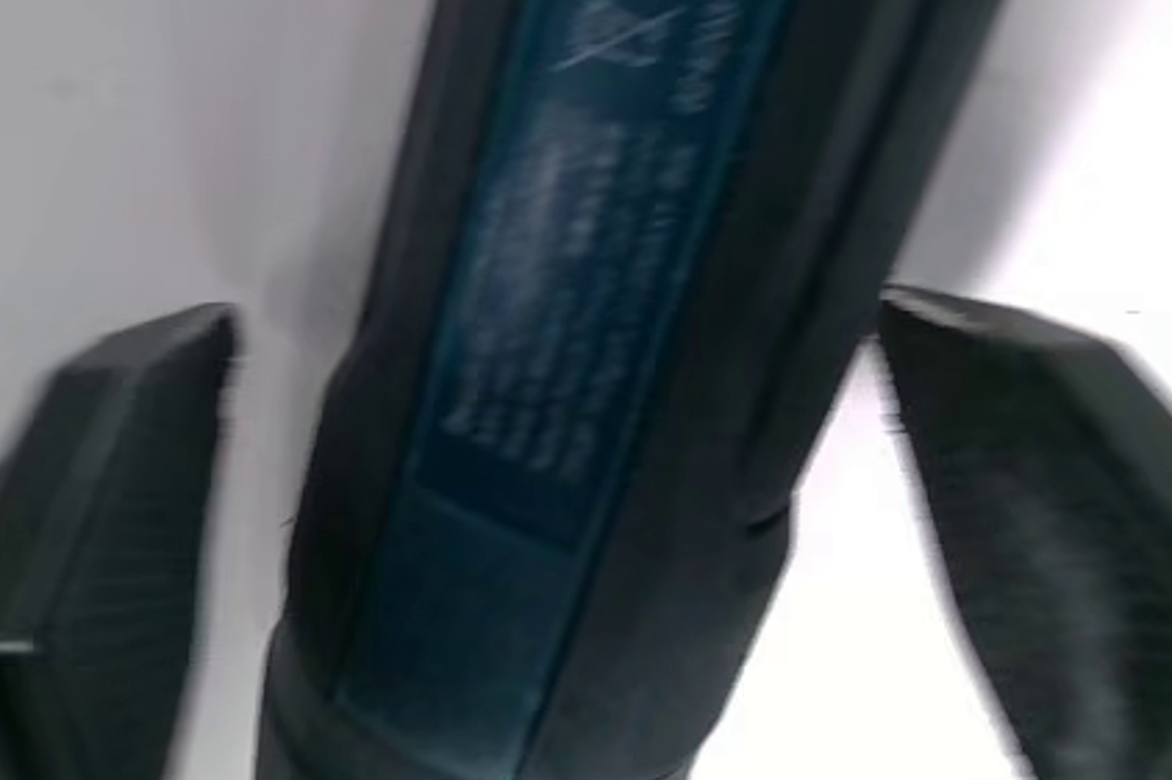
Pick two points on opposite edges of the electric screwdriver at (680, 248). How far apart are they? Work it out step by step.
Actual size ≈ 3.5 cm
Endpoints: (406, 138), (867, 324)
Apparent size = sqrt((867 - 406)^2 + (324 - 138)^2) = 497 px
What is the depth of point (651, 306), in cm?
7.1
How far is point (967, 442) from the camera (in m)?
0.080
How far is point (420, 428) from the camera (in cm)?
7.8
